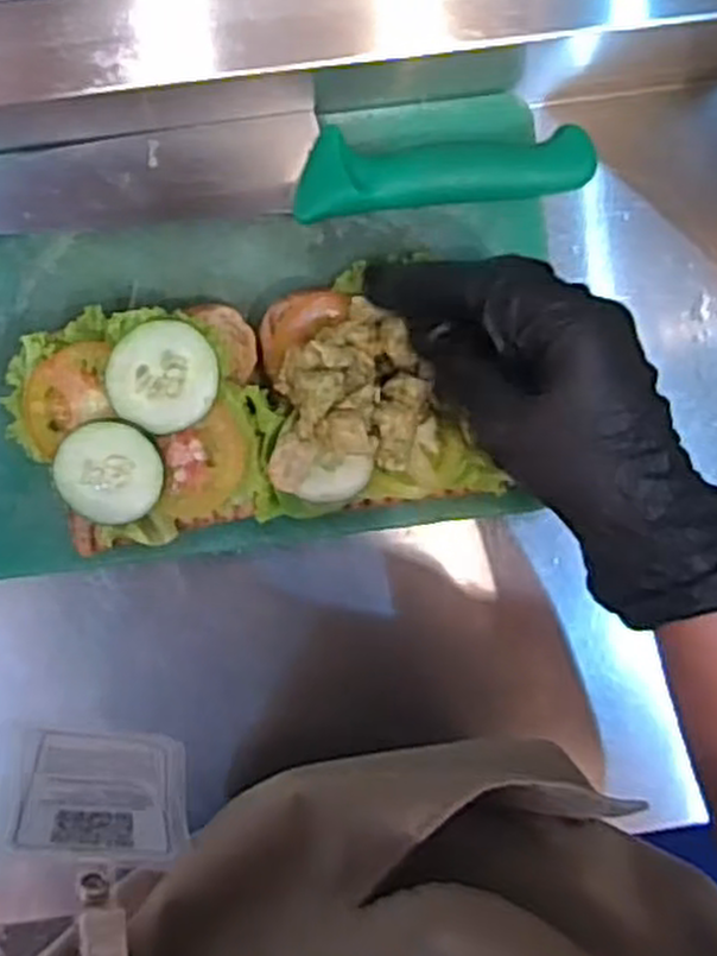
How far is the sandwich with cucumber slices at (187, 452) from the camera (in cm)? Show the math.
Endpoints: (7, 422), (273, 423)
True size ~ 12.1 cm
Size in the image = sqrt((273 - 7)**2 + (423 - 422)**2) = 266 px
Focal length ~ 920 px
Distance from the camera = focal length * true size / size in the image = 920 * 12.1 / 266 = 41.8 cm
